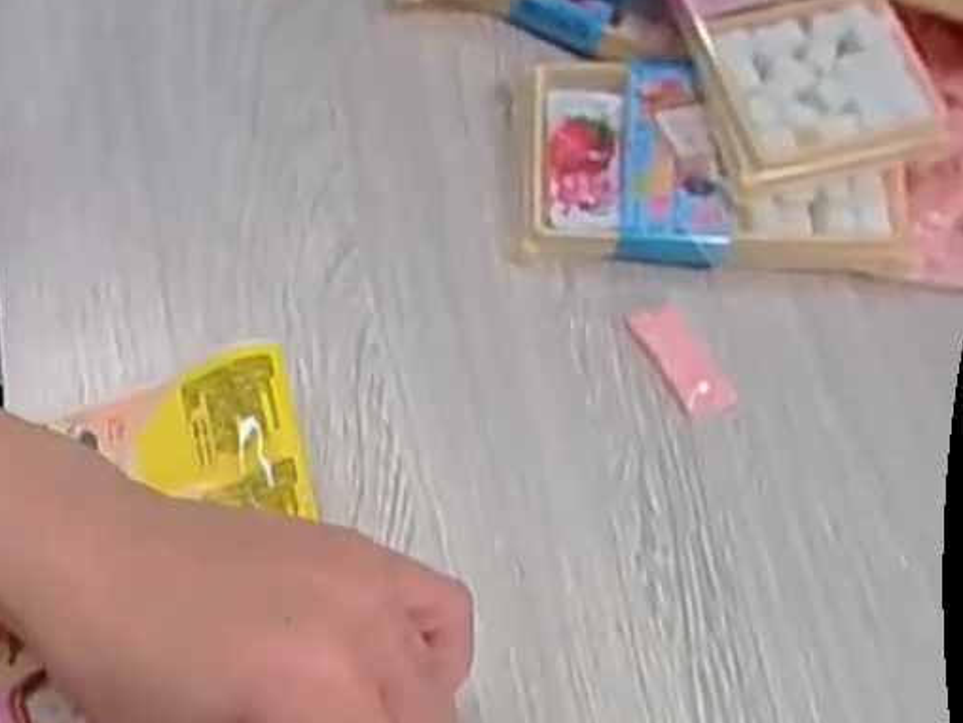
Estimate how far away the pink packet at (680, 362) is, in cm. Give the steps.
Edge pixels: (647, 309), (719, 413)
Actual span ≈ 4.3 cm
Span in the image = √((719 - 647)² + (413 - 309)²) = 126 px
Focal length ≈ 1140 px
Distance from the camera = focal length · actual span / span in the image = 1140 · 4.3 / 126 = 38.9 cm
